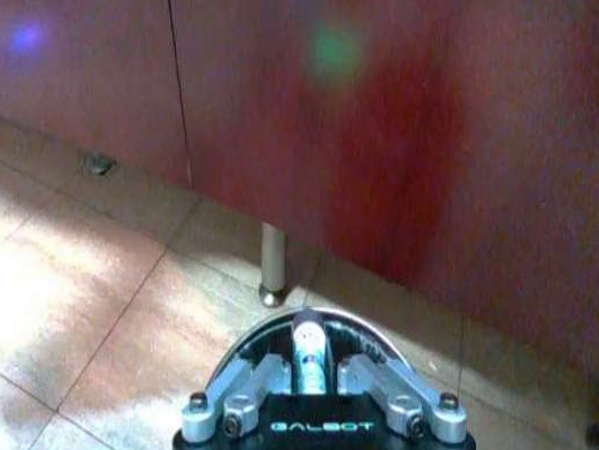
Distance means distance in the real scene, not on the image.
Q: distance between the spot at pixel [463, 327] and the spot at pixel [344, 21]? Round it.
approximately 53 cm
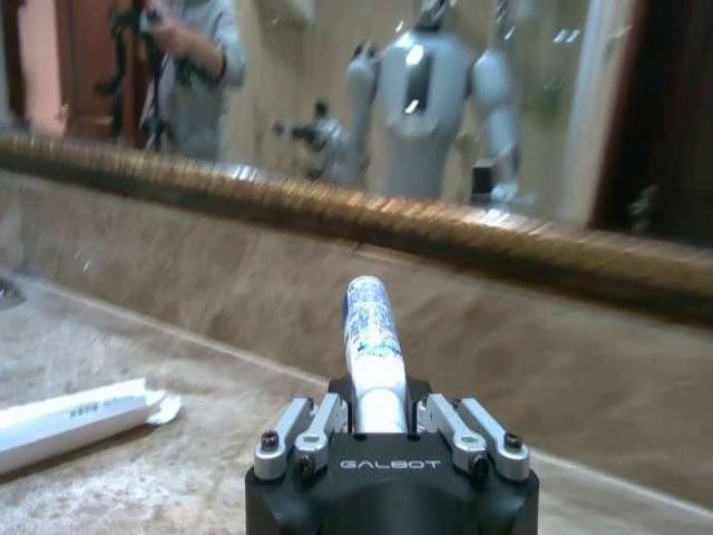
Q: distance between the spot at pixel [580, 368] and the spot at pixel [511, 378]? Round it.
approximately 6 cm
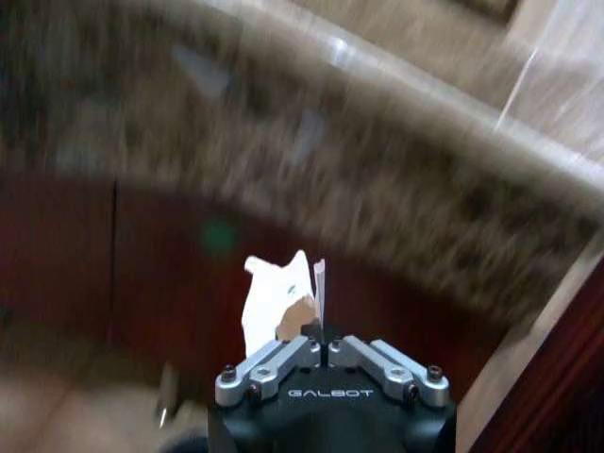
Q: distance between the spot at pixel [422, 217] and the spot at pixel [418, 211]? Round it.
approximately 1 cm
